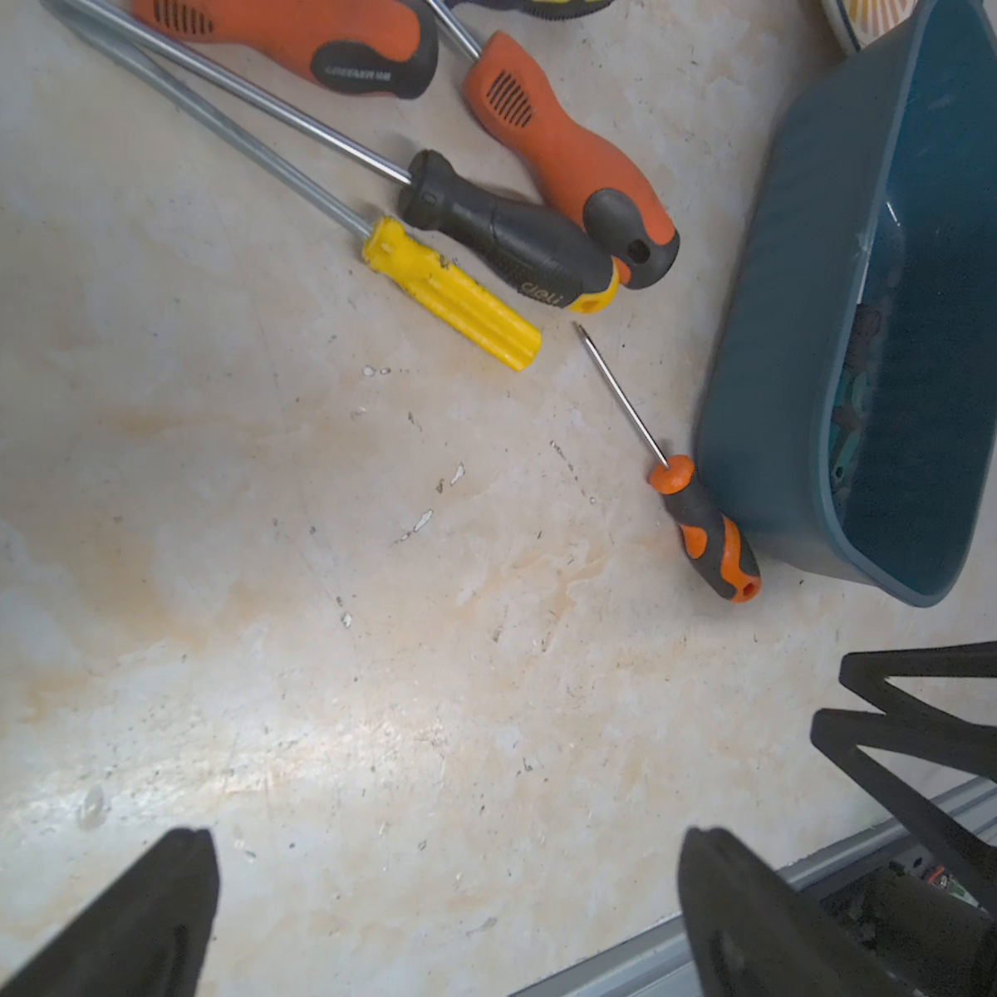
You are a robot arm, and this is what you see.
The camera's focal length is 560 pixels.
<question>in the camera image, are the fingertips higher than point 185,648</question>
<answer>no</answer>
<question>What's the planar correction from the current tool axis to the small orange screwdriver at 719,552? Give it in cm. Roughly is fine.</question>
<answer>right: 13 cm; down: 4 cm</answer>
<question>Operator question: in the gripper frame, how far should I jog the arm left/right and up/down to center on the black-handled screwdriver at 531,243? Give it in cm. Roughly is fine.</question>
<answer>right: 4 cm; up: 8 cm</answer>
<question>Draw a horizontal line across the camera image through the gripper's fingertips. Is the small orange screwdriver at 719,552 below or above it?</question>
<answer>above</answer>
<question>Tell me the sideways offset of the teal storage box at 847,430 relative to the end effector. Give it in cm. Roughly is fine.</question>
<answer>right: 24 cm</answer>
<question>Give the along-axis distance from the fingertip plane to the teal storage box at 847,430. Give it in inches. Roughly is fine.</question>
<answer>10 in</answer>
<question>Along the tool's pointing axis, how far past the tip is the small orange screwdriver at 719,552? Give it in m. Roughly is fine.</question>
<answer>0.16 m</answer>
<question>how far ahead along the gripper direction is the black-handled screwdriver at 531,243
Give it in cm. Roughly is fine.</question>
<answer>15 cm</answer>
